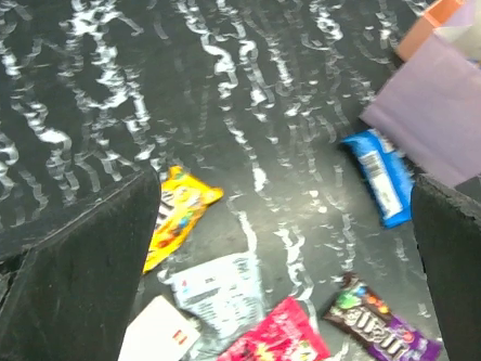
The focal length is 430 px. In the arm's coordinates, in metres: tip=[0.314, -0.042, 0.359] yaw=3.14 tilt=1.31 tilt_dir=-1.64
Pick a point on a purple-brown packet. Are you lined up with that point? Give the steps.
Purple-brown packet: pixel (356, 312)
Where the gripper would land if it went straight down: (216, 274)
Offset right in the image ~ 0.151 m
Offset up in the image ~ -0.035 m
Image right, in the arm's axes = (cos(yaw), sin(yaw)) = (cos(3.14), sin(3.14)) = (-1.000, 0.002)
Image up, in the arm's axes = (-sin(yaw), cos(yaw)) = (-0.002, -1.000)
Move = offset right * image right + offset up * image up = 0.151 * (-1.000, 0.002) + (-0.035) * (-0.002, -1.000) = (-0.151, 0.035) m
New position = tip + move = (0.314, -0.042) + (-0.151, 0.035) = (0.163, -0.007) m
Distance to move = sqrt((-0.151)**2 + 0.035**2) = 0.155 m
Lined up (within 0.02 m)? 0.155 >= 0.02, so no
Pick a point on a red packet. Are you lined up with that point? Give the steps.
Red packet: pixel (275, 353)
Where the gripper would land if it went straight down: (216, 274)
Offset right in the image ~ 0.065 m
Offset up in the image ~ -0.074 m
Image right, in the arm's axes = (cos(yaw), sin(yaw)) = (cos(3.14), sin(3.14)) = (-1.000, 0.002)
Image up, in the arm's axes = (-sin(yaw), cos(yaw)) = (-0.002, -1.000)
Move = offset right * image right + offset up * image up = 0.065 * (-1.000, 0.002) + (-0.074) * (-0.002, -1.000) = (-0.065, 0.074) m
New position = tip + move = (0.314, -0.042) + (-0.065, 0.074) = (0.249, 0.032) m
Distance to move = sqrt((-0.065)**2 + 0.074**2) = 0.098 m
Lined up (within 0.02 m)? 0.098 >= 0.02, so no
